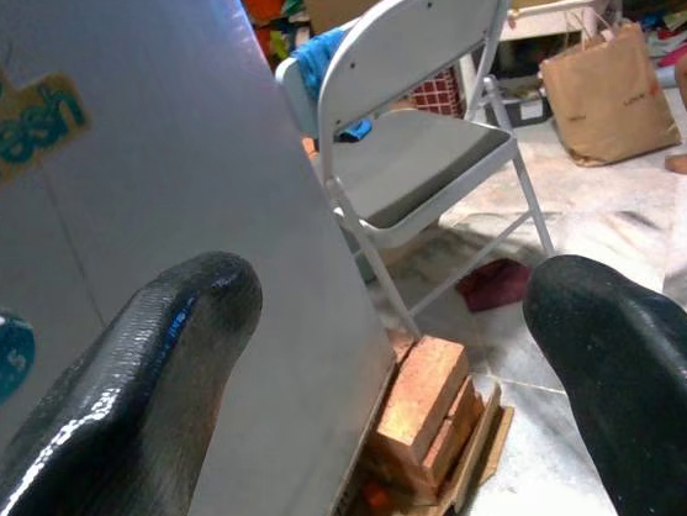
nearer to lens (the spot at (x=397, y=31) / the spot at (x=168, y=291)) = The spot at (x=168, y=291).
the bricks at pixel (x=427, y=414) depth (from camera) = 762 millimetres.
the spot at (x=65, y=125) camera distance = 378 millimetres.
